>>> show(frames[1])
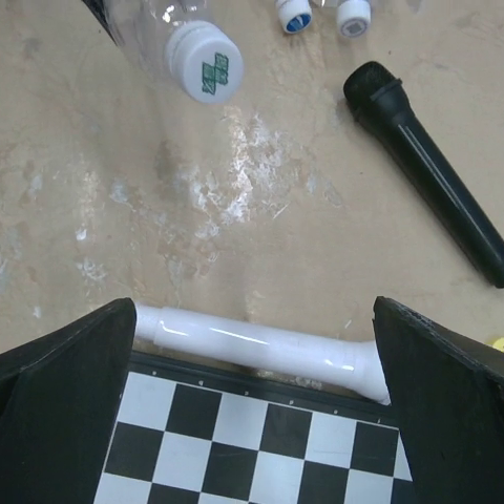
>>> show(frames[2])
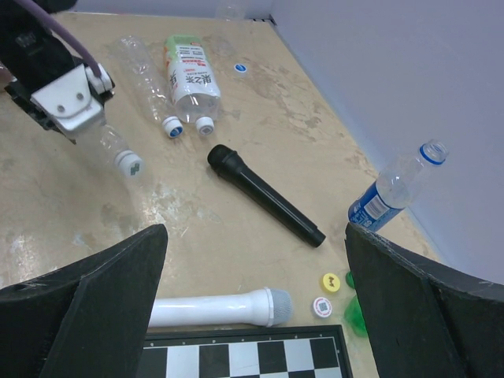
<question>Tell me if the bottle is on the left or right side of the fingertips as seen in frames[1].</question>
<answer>left</answer>
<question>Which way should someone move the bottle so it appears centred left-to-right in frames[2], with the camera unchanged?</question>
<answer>left</answer>
